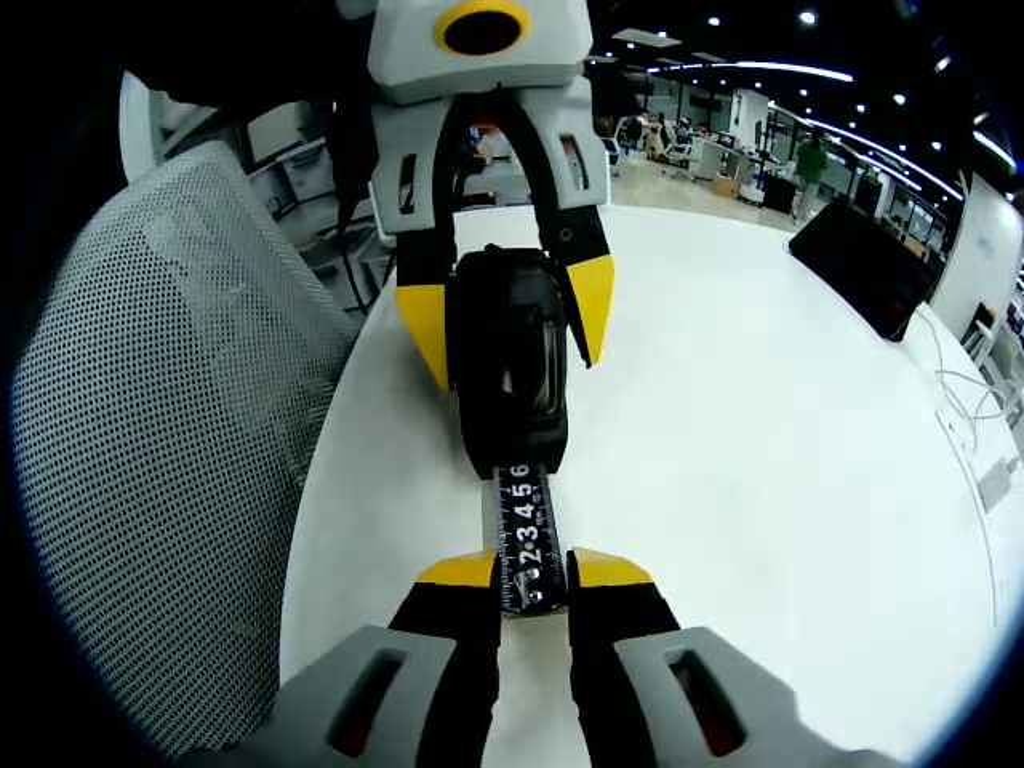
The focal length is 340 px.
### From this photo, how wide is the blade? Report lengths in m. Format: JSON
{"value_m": 0.022}

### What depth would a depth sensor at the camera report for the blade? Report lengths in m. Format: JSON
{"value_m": 0.124}

